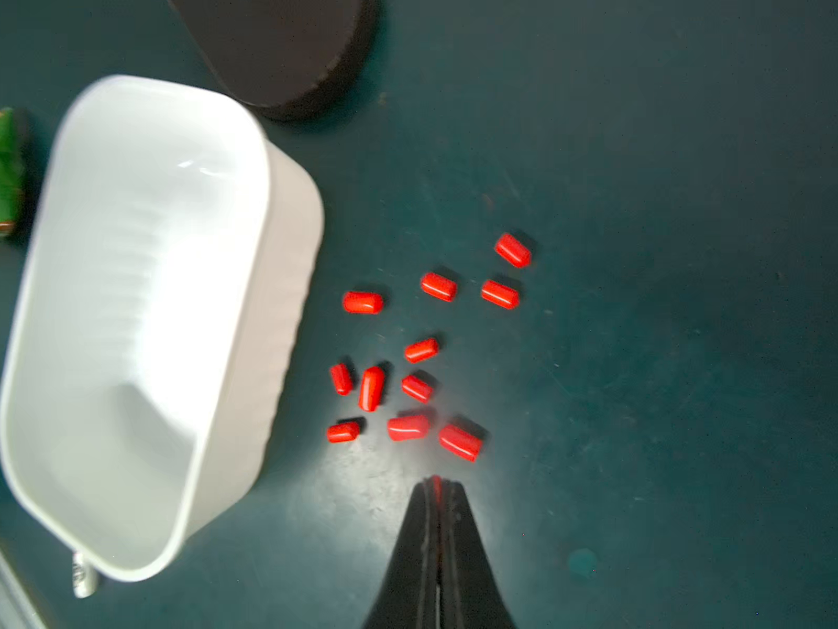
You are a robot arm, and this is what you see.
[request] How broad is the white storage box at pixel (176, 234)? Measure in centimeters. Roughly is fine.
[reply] 18 centimetres.
